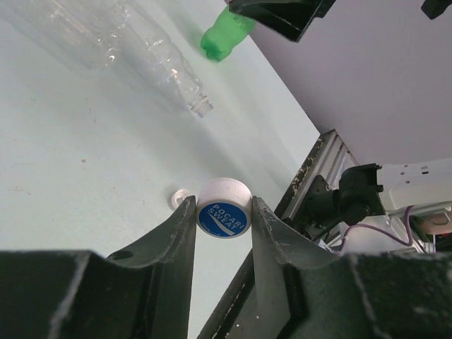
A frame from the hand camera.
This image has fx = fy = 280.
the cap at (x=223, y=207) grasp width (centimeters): 2.6
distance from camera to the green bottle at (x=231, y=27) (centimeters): 48.4
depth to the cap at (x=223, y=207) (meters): 0.133
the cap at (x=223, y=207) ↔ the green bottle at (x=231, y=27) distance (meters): 0.444
